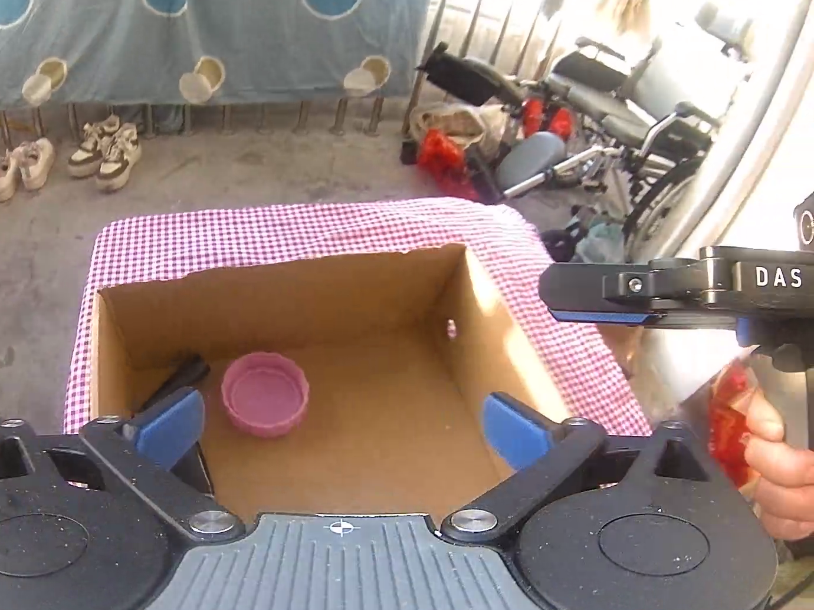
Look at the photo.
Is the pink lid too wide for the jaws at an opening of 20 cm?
no
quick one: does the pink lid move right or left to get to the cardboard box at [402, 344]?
right
